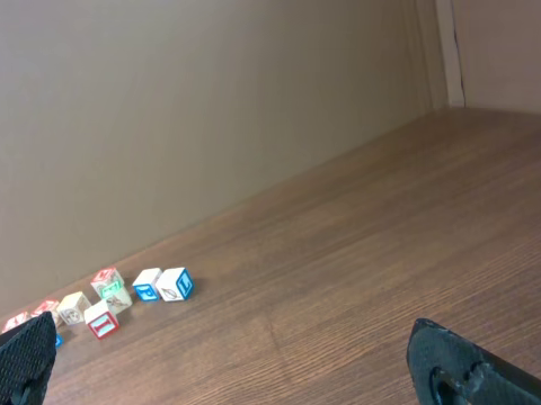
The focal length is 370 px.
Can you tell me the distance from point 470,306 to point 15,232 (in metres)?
0.62

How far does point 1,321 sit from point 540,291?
28.14 inches

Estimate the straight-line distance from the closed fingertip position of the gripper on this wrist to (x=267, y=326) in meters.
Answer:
0.28

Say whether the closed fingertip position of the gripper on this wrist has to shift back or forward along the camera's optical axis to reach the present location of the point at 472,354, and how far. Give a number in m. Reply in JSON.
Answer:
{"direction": "back", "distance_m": 0.018}

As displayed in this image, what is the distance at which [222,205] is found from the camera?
0.64 m

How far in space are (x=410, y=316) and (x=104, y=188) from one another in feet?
1.56

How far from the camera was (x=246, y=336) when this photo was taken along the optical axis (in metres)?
0.36

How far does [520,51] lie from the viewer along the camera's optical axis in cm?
56.4

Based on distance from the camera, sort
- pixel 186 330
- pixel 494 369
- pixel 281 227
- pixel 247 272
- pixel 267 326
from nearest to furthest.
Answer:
pixel 494 369
pixel 267 326
pixel 186 330
pixel 247 272
pixel 281 227

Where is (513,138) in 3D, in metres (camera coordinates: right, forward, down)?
(0.326, 0.527, -0.086)

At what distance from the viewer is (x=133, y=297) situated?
1.609 feet

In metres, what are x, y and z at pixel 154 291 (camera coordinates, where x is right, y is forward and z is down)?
(-0.149, 0.459, 0.116)

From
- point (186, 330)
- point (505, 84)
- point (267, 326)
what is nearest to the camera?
point (267, 326)

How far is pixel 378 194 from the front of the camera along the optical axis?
1.696 ft

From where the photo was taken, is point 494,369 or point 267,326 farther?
point 267,326

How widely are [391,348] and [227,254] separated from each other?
264mm

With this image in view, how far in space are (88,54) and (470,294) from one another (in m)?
0.55

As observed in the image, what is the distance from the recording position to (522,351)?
268 mm

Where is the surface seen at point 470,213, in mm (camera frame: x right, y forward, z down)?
(214, 416, 12)

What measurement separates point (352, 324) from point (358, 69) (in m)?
0.47

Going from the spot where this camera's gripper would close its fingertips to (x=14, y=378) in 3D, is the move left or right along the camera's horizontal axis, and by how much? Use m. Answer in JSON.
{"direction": "left", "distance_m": 0.044}

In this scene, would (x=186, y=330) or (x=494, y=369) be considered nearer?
(x=494, y=369)

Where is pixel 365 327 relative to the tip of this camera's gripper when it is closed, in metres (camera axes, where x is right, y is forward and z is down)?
(0.092, 0.231, 0.074)

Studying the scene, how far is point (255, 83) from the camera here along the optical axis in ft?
1.95

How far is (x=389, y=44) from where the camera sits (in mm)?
647

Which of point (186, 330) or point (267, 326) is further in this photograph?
point (186, 330)

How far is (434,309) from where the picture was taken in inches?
12.63
